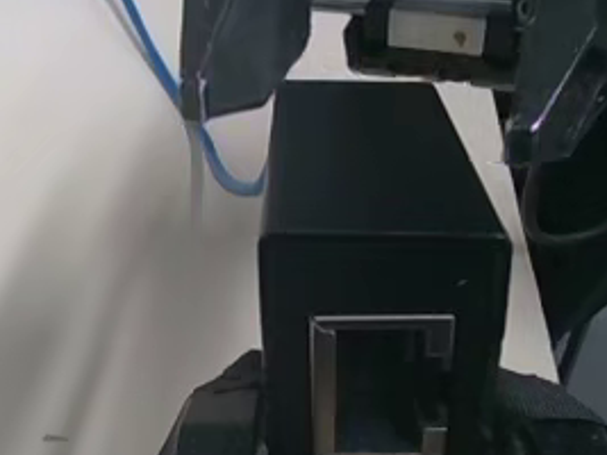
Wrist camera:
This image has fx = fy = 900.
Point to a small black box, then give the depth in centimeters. (378, 419), 8 cm
